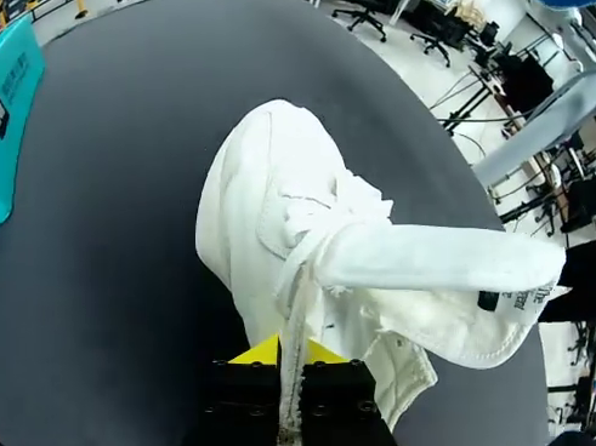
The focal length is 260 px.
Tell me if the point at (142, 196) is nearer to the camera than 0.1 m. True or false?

False.

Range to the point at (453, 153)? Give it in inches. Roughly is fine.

15

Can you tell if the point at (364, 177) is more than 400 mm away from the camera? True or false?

False.

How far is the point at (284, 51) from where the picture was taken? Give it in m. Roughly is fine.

0.37

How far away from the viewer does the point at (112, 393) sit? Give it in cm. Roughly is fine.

15

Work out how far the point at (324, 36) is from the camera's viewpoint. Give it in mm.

436

